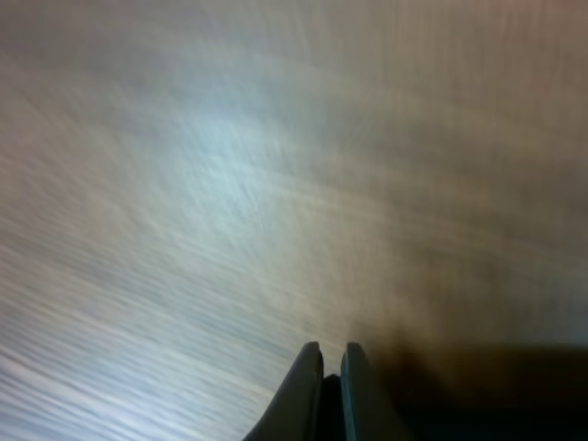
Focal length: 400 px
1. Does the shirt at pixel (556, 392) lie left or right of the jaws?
For the shirt at pixel (556, 392), it's right.
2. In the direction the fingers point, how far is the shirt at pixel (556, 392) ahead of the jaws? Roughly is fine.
It's 0.02 m.
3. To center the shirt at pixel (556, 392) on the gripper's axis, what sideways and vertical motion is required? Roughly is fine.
You'd move 0.07 m right and 0.04 m down.
